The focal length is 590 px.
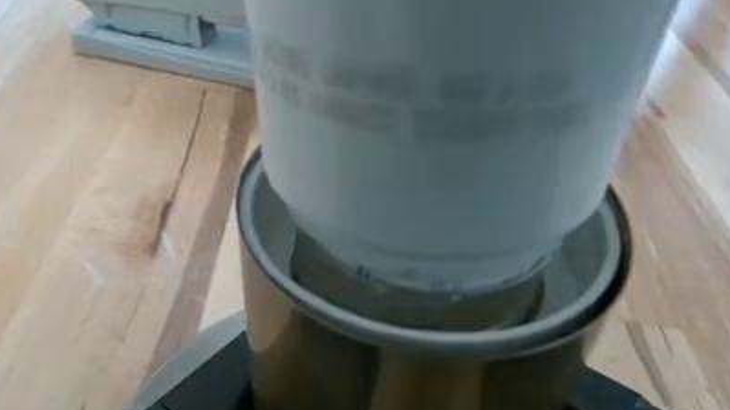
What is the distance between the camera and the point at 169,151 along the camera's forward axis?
0.181 m

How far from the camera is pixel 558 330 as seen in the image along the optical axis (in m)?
0.056

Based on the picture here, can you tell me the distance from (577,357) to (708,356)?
11.9 centimetres

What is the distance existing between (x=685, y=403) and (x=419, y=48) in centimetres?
13.5

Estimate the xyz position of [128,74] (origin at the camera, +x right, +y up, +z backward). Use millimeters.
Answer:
(-84, 47, -212)

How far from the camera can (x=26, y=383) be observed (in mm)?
114

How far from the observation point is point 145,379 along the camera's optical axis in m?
0.120

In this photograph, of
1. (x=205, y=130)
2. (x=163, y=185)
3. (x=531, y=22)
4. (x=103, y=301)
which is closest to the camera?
(x=531, y=22)

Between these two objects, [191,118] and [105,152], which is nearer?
[105,152]

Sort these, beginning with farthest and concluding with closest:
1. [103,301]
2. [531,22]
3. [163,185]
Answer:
1. [163,185]
2. [103,301]
3. [531,22]

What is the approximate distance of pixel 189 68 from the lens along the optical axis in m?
0.214

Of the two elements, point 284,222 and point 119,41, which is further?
point 119,41

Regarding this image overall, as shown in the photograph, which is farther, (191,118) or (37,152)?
(191,118)

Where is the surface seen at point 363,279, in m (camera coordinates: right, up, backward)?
(0.000, -0.007, -0.056)

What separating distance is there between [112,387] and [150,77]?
0.422 ft

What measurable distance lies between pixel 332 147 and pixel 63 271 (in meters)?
0.113

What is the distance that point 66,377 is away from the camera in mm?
116

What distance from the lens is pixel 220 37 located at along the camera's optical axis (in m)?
0.223

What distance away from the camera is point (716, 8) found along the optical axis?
1.245ft

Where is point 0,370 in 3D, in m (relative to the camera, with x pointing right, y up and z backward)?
(-0.075, -0.034, -0.115)

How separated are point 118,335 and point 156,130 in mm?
82

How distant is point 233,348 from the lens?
9.0 centimetres

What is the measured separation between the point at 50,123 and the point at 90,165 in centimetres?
2.6
